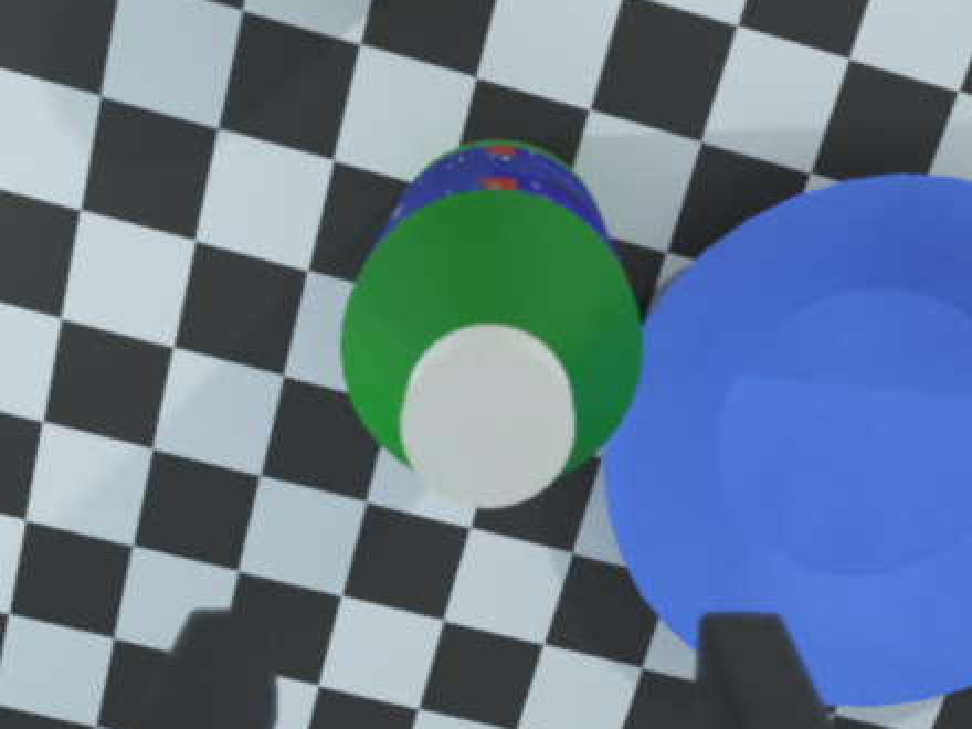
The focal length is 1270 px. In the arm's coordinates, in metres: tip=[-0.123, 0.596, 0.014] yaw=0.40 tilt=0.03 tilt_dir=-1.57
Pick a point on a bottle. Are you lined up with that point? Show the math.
Bottle: at (493, 325)
Spot straight below the gripper: (498, 369)
Gap right in the image ~ -0.002 m
Gap up in the image ~ 0.004 m
Image right, in the arm's axes = (cos(yaw), sin(yaw)) = (cos(0.40), sin(0.40)) = (0.921, 0.389)
Image up, in the arm's axes = (-sin(yaw), cos(yaw)) = (-0.389, 0.921)
Move = gap right * image right + gap up * image up = -0.002 * (0.921, 0.389) + 0.004 * (-0.389, 0.921) = (-0.003, 0.003) m
Target = tip + move = (-0.123, 0.596) + (-0.003, 0.003) = (-0.126, 0.599) m
Distance to move = sqrt((-0.003)**2 + 0.003**2) = 0.004 m
Lined up (within 0.02 m)? 0.004 < 0.02, so yes
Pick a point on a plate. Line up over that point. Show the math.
Plate: at (891, 434)
Spot straight below the gripper: (498, 369)
Gap right in the image ~ 0.118 m
Gap up in the image ~ -0.065 m
Image right, in the arm's axes = (cos(yaw), sin(yaw)) = (cos(0.40), sin(0.40)) = (0.921, 0.389)
Image up, in the arm's axes = (-sin(yaw), cos(yaw)) = (-0.389, 0.921)
Move = gap right * image right + gap up * image up = 0.118 * (0.921, 0.389) + (-0.065) * (-0.389, 0.921) = (0.134, -0.014) m
Target = tip + move = (-0.123, 0.596) + (0.134, -0.014) = (0.011, 0.582) m
Distance to move = sqrt(0.134**2 + (-0.014)**2) = 0.135 m
Lined up before moving (within 0.02 m)? 0.135 >= 0.02, so no
